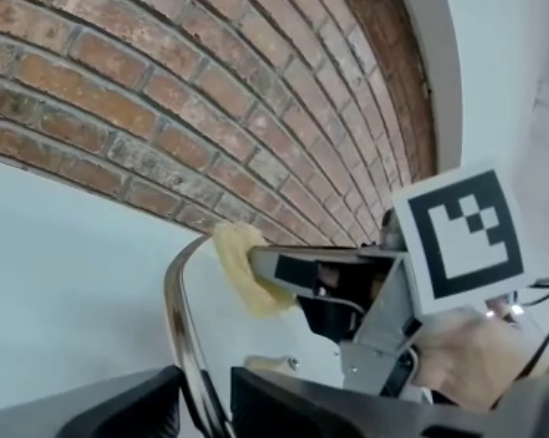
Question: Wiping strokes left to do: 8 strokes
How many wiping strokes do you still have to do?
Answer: 8 strokes

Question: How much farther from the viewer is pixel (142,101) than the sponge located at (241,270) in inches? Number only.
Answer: 4.2

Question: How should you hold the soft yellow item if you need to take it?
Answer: Gently, without tearing it.

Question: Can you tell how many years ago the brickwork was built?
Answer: No, I can't tell the age of the brickwork from this photo.

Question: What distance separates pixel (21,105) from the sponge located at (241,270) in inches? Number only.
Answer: 15.4

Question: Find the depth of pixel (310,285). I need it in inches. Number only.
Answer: 6.1

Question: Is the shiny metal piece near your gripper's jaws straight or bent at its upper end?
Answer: It is bent, curving over at its upper end.

